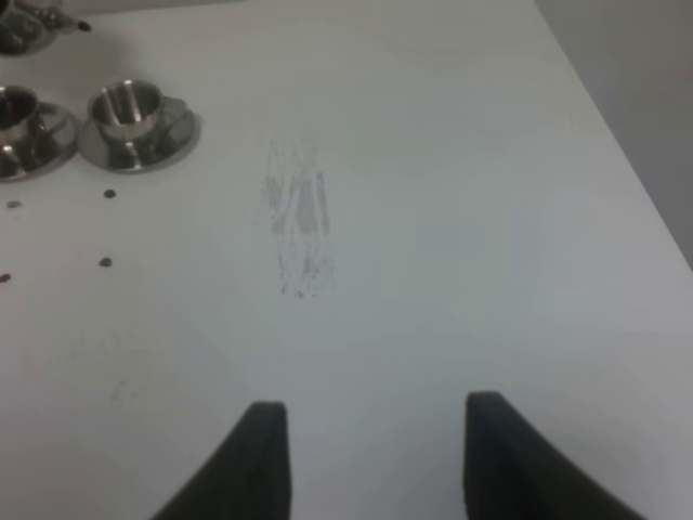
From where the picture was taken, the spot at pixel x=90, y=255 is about 464 mm away.
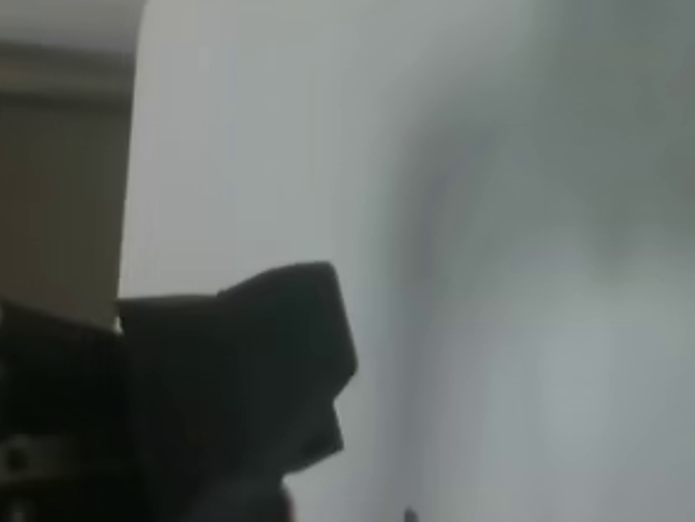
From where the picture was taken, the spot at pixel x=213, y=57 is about 732 mm away.
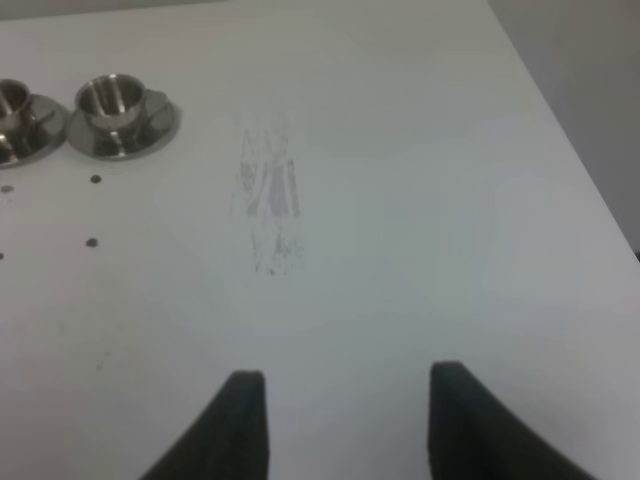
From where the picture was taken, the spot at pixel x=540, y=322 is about 410 mm away.
